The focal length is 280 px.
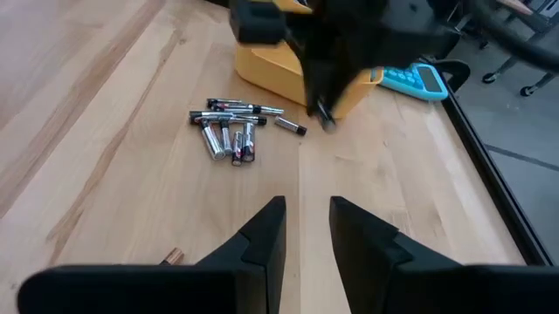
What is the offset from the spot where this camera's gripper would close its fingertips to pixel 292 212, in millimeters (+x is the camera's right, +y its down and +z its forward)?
(1, 38, 180)

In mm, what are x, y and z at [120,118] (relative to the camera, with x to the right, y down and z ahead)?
(-170, -42, 296)

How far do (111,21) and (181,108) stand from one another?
0.193 m

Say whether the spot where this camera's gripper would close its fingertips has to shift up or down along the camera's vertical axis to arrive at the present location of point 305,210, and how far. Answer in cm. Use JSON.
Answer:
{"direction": "down", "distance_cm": 3.7}

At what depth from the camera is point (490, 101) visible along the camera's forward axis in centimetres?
290.4

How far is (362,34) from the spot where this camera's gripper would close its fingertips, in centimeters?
13.1

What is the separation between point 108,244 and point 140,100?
17.0cm

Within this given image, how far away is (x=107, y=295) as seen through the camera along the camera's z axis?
0.115ft

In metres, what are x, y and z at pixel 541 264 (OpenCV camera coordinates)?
(0.315, 0.130, 0.338)

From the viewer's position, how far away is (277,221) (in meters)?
0.081

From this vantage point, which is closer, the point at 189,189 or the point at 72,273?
the point at 72,273

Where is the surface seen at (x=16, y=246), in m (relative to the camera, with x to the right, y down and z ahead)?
(-0.189, 0.063, 0.199)

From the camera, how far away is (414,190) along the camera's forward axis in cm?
36.9

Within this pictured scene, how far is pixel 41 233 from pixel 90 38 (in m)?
0.268

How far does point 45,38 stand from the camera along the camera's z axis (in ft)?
1.101

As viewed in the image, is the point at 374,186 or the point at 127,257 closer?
the point at 127,257

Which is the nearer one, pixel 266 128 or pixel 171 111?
pixel 171 111

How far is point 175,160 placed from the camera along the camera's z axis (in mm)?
284

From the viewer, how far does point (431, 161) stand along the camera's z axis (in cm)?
42.0

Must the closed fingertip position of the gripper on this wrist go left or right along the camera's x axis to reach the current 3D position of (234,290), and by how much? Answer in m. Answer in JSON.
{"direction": "left", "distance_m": 0.016}

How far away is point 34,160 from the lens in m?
0.241

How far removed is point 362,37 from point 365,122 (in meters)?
0.260

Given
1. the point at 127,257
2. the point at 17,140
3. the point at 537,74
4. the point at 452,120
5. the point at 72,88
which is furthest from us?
the point at 537,74

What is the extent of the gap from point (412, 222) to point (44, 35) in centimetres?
49.7

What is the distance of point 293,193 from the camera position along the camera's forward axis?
11.99 inches

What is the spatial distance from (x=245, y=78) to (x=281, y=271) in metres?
0.339

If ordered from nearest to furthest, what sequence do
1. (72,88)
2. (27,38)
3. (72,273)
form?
(72,273) < (72,88) < (27,38)
